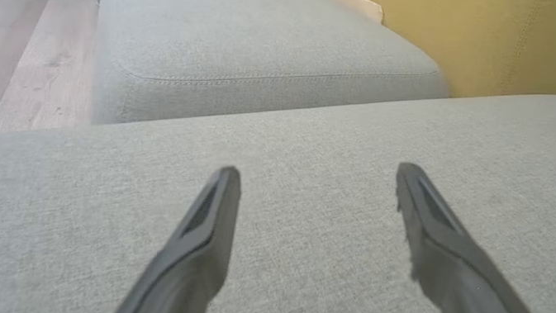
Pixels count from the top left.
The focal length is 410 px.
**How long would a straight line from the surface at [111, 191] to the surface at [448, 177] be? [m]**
0.223

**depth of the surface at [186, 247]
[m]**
0.080

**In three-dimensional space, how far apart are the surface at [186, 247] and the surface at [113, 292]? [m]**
0.126

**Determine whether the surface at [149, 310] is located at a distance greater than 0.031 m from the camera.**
Yep.

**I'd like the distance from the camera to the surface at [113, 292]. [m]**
0.185

